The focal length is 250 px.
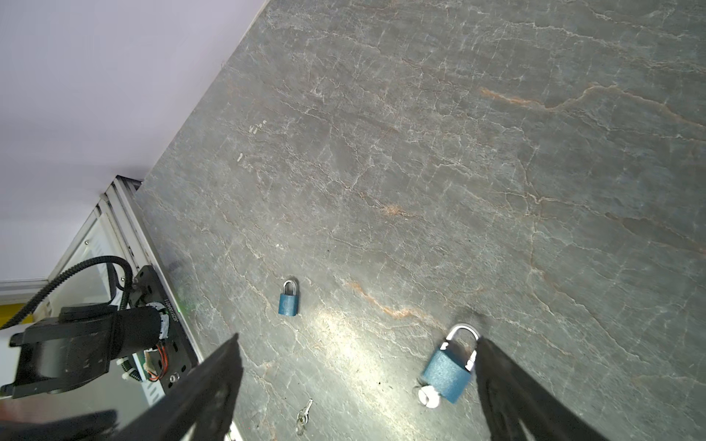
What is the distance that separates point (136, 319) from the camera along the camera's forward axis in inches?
13.94

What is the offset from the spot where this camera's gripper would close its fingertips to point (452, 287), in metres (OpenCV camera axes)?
(0.105, 0.026, 0.177)

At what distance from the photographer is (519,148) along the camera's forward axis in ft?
0.881

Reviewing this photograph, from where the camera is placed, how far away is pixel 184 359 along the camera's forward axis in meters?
0.377

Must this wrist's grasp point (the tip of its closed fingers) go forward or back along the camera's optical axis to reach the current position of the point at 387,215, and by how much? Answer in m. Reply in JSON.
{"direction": "forward", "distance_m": 0.214}

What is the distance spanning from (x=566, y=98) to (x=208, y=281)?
0.525 meters

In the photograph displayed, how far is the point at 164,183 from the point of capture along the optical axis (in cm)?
47.3

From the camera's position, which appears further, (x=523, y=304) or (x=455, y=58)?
(x=455, y=58)

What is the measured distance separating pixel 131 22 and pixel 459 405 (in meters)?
0.676

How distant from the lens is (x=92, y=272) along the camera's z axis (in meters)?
0.498

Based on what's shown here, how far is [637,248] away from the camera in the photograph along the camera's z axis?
0.223 metres

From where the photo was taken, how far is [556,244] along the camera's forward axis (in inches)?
9.61

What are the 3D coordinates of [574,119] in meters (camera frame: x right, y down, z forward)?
(0.224, -0.089, 0.255)

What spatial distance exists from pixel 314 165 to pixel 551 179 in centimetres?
28.3

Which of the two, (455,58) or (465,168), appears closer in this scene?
(465,168)

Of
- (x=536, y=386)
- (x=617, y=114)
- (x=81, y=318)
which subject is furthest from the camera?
(x=81, y=318)

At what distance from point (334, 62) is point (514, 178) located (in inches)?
11.46

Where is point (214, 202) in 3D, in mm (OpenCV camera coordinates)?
(-241, -15, 418)

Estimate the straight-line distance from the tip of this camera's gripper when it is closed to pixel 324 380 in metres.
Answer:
0.258

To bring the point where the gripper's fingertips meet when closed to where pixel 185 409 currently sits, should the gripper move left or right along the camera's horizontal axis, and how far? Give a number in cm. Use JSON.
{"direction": "left", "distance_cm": 4.4}

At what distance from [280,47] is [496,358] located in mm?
487

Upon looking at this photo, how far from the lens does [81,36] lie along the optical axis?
0.371 meters

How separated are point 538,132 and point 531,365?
0.220 meters

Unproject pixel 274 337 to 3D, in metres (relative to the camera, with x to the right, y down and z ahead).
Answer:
(-0.113, 0.161, 0.338)

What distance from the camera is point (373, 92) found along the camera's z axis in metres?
0.343

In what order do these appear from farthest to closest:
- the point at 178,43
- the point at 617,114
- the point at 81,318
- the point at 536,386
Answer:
the point at 178,43 > the point at 81,318 > the point at 617,114 > the point at 536,386
